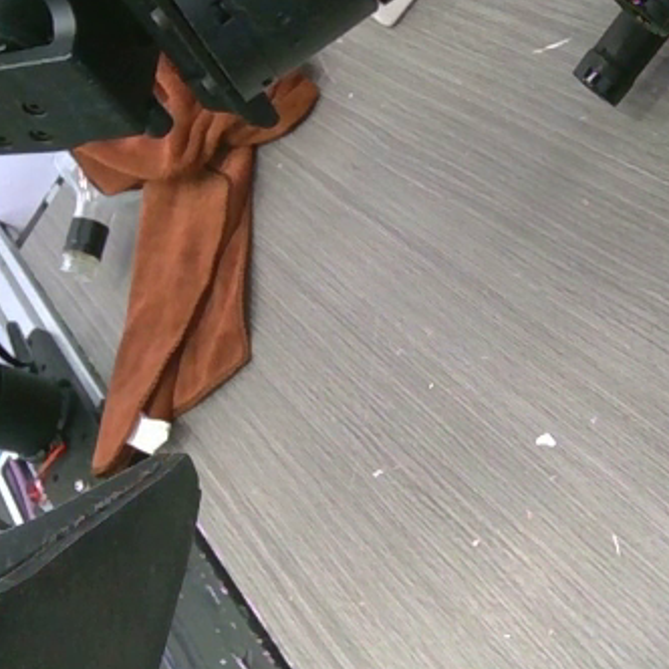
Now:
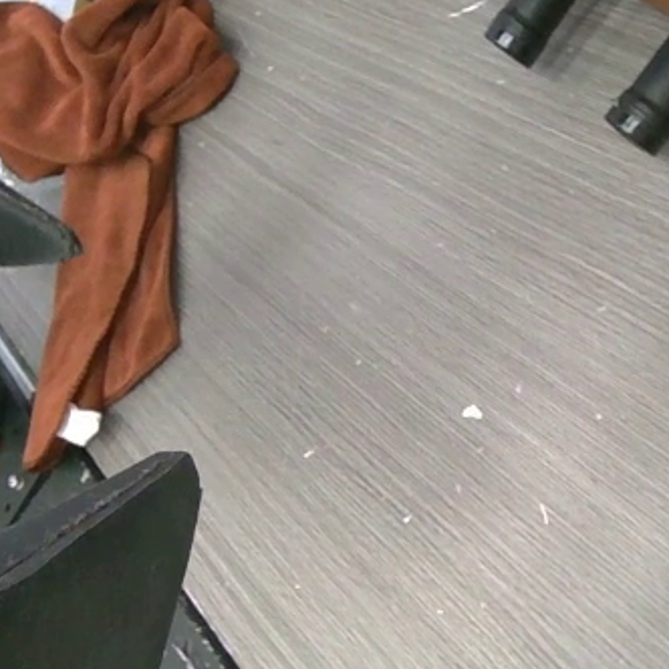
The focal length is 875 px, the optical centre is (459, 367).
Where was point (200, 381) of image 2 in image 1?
[270, 397]
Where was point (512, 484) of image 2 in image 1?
[585, 513]
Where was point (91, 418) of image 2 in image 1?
[160, 427]
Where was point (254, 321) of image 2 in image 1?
[327, 340]
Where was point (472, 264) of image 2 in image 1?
[549, 295]
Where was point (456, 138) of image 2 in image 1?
[536, 170]
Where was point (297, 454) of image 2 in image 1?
[366, 473]
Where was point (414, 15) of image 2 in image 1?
[497, 49]
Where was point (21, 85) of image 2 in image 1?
hidden
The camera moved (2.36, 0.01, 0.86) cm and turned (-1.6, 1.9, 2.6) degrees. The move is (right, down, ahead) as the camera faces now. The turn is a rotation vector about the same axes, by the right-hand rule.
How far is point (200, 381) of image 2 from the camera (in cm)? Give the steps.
Same point in image 1: (270, 397)
Lens distortion: small
With the camera's turn undone = (270, 397) rotated by (1.6, -1.9, -2.6) degrees = (241, 382)
Disparity in x = 241 - 200 = 41 px
Pixels from centre = 241 - 459 = -218 px
Depth = (focal length * move right - pixels from centre * move ahead) / disparity = (875 * 2.36 - (-218) * 0.86) / 41 = (2065 - (-187.48)) / 41 = 2252.48 / 41 = 54.9 cm
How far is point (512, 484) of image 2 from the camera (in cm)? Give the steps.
Same point in image 1: (585, 513)
Lens distortion: small
With the camera's turn undone = (585, 513) rotated by (1.6, -1.9, -2.6) degrees = (561, 482)
Disparity in x = 561 - 512 = 49 px
Pixels from centre = 561 - 459 = 102 px
Depth = (focal length * move right - pixels from centre * move ahead) / disparity = (875 * 2.36 - 102 * 0.86) / 49 = (2065 - 87.72) / 49 = 1977.28 / 49 = 40.4 cm
